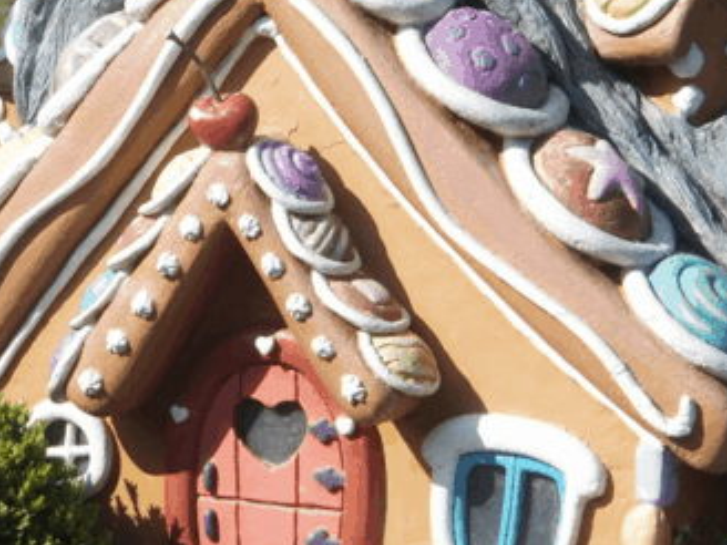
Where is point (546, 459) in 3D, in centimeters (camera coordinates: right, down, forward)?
(53, 54, 548)

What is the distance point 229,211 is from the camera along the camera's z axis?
5.42 metres

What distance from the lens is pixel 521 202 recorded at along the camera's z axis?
5431mm

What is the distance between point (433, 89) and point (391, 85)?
0.12 metres

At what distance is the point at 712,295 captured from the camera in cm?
538

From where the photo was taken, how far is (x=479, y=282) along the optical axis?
18.0 ft

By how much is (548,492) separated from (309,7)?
61.9 inches

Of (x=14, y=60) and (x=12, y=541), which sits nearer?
(x=12, y=541)

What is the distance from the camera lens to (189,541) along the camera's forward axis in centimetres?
593

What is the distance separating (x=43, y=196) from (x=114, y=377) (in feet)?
2.02

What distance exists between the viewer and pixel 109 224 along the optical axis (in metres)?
5.81

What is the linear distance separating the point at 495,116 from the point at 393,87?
0.31 metres

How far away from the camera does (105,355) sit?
558 cm

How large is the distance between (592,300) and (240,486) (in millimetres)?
1279

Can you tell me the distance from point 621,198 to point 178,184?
4.19 ft

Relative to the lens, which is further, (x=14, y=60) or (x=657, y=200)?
(x=14, y=60)

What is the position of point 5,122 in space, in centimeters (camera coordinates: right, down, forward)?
(-130, -54, 692)

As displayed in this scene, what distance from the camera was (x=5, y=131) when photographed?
22.3 feet

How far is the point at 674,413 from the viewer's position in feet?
17.3

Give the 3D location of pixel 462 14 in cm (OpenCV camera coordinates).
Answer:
(29, -76, 558)

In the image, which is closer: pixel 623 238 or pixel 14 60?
pixel 623 238
